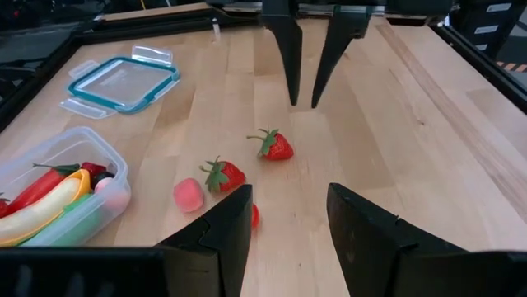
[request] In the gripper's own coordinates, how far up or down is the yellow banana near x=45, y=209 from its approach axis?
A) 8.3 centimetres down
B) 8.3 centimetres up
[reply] A)
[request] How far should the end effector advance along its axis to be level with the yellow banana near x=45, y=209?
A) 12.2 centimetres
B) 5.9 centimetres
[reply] A)
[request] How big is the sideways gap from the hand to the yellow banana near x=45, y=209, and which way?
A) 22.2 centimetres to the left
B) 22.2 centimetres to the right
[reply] A)
